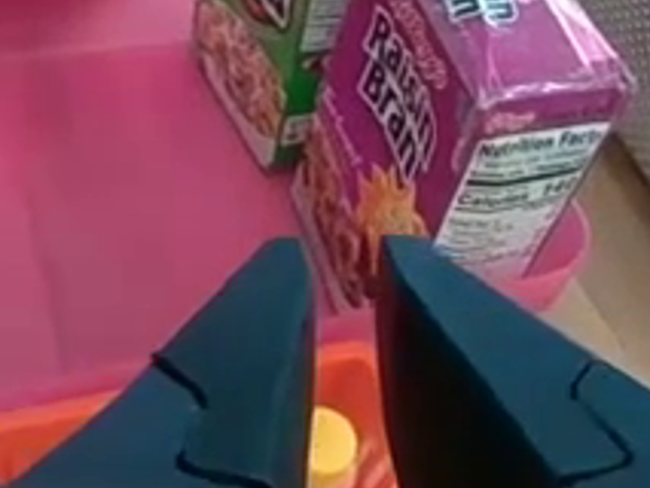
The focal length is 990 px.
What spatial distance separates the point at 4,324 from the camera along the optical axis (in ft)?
0.981

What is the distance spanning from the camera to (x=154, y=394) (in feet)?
0.233

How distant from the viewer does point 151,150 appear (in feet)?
1.155

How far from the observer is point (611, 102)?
23.2cm

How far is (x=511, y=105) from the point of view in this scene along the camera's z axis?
221 mm

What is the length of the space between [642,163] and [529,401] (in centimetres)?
31.0

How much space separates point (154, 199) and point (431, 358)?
0.262 meters

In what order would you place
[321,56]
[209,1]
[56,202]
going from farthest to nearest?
1. [209,1]
2. [56,202]
3. [321,56]

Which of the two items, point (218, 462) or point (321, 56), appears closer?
point (218, 462)

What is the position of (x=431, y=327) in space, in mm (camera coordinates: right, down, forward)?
(9, 7, 86)

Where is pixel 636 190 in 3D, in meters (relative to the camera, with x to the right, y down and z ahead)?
(0.118, -0.021, 0.384)

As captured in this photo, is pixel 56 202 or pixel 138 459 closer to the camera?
pixel 138 459

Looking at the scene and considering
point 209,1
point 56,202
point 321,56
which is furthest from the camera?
point 209,1

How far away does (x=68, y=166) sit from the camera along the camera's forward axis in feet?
1.116

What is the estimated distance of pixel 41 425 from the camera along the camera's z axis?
0.719ft

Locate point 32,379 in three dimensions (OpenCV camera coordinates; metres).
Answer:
(-0.085, 0.039, 0.291)

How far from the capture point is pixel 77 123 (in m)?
0.353

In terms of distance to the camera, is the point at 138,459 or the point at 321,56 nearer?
the point at 138,459

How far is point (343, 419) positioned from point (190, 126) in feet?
0.548

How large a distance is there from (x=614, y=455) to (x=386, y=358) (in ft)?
0.136

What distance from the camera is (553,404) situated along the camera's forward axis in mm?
71
